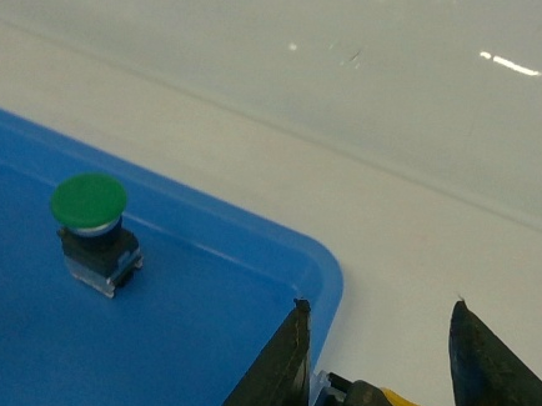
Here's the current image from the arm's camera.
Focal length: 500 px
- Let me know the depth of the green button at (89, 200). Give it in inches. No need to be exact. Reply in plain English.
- Relative to the camera, the green button at (89, 200) sits at a depth of 11 inches.
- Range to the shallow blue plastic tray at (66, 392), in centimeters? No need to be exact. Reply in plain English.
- The depth of the shallow blue plastic tray at (66, 392) is 27 centimeters.
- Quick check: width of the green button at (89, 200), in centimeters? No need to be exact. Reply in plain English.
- The green button at (89, 200) is approximately 4 centimeters in width.
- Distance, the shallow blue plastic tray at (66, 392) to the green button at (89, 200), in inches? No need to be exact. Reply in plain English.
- distance from the shallow blue plastic tray at (66, 392) to the green button at (89, 200) is roughly 4 inches
